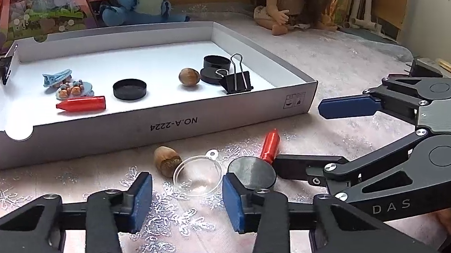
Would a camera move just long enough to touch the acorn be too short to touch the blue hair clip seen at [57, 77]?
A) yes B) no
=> A) yes
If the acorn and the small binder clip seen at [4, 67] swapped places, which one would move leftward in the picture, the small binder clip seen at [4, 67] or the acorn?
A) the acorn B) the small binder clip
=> A) the acorn
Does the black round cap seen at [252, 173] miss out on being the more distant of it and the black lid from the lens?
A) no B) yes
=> B) yes
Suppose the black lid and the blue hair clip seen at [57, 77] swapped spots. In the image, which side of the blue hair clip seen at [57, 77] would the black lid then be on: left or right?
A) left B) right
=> A) left
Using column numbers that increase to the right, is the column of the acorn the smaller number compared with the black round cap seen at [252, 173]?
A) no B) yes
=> B) yes
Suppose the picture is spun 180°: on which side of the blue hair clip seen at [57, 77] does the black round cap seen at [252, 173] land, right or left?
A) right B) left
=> B) left
